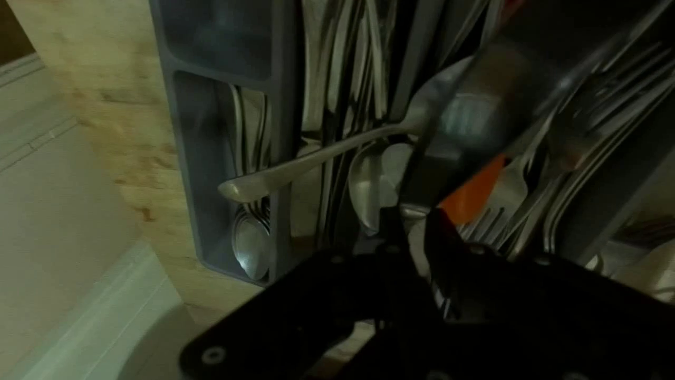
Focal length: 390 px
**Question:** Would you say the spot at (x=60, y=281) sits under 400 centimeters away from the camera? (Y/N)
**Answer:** Y

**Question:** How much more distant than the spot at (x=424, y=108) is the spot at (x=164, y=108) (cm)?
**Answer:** 10.4 centimeters

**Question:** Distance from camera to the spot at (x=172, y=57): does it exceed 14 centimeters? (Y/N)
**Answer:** Y

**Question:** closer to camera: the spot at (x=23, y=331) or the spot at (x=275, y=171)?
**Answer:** the spot at (x=275, y=171)

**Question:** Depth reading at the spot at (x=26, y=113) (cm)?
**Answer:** 138.2 centimeters

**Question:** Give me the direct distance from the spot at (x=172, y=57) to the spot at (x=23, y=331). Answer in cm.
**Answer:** 172.4 centimeters

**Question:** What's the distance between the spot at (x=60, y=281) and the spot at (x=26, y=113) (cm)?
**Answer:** 65.8 centimeters

